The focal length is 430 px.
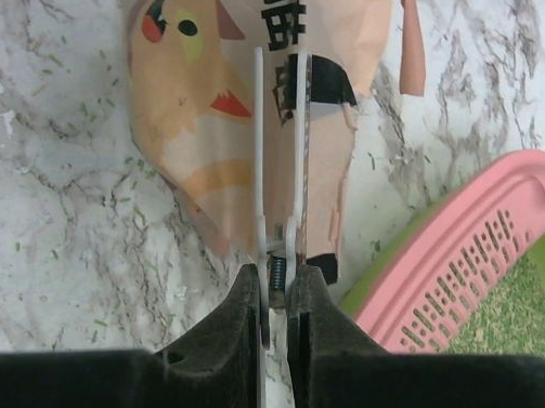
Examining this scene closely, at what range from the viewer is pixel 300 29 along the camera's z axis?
17.3 centimetres

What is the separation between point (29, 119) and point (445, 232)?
28.2 cm

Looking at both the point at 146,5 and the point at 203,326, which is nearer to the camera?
the point at 203,326

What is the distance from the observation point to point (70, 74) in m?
0.295

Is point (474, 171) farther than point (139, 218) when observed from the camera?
Yes

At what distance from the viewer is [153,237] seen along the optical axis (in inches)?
12.13

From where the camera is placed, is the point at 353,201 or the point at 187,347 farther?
the point at 353,201

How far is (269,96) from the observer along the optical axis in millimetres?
179

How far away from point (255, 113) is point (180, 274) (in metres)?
0.167

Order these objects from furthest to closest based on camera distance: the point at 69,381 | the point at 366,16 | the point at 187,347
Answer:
the point at 366,16 > the point at 187,347 > the point at 69,381

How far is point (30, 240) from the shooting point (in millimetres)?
286

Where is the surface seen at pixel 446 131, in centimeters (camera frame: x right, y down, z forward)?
(16.1, -6.7, 38.4)

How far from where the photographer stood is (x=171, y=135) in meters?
0.222

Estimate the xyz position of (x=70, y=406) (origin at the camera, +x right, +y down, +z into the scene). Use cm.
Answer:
(-1.5, 1.5, 3.2)

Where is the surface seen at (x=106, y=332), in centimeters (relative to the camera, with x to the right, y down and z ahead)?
(-11.4, 8.9, 29.8)

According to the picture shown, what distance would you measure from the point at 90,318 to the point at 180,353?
24.9cm

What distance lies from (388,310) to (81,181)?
219 mm

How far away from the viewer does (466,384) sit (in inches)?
1.23

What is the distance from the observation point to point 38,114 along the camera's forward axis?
289mm

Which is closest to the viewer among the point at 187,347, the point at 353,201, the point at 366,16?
the point at 187,347

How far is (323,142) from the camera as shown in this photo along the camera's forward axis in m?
0.174

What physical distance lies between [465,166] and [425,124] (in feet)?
0.189

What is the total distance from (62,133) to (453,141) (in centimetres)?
32.1
